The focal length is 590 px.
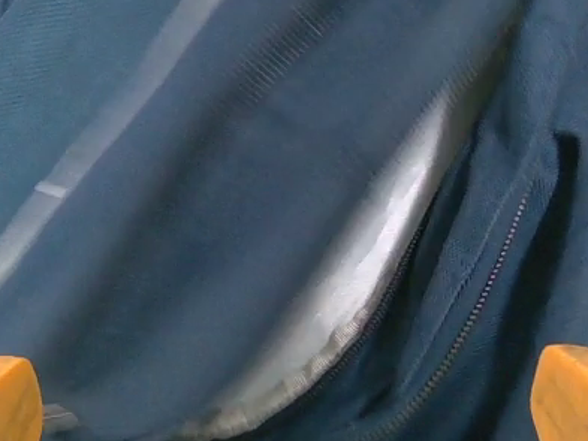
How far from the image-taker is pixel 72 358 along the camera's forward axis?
17.2 cm

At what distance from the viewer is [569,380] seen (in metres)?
0.086

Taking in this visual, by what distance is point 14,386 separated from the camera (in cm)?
8.9

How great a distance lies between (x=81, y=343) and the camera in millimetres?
171
